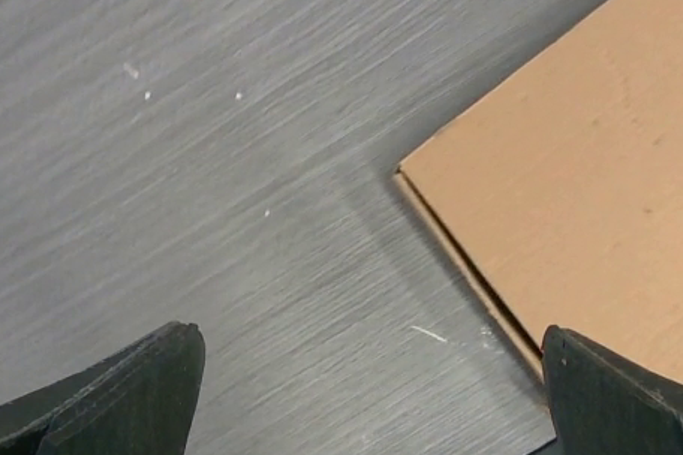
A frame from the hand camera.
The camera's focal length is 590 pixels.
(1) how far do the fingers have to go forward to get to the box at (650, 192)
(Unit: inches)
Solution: About 5.4 inches along the axis.
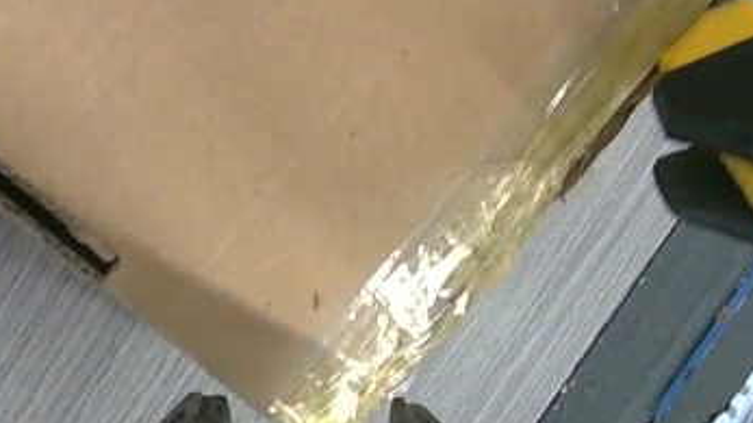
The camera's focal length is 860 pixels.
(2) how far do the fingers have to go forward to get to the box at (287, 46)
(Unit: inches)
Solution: About 1.3 inches along the axis.
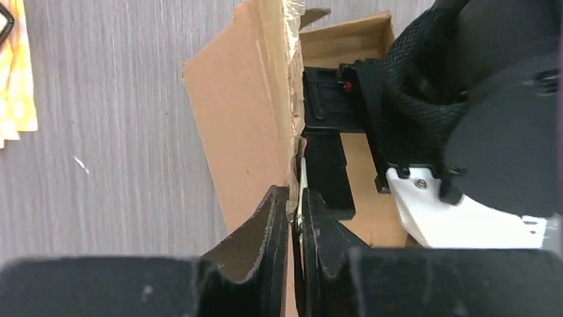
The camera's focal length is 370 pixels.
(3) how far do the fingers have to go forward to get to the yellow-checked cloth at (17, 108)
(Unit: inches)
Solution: About 7.9 inches along the axis.
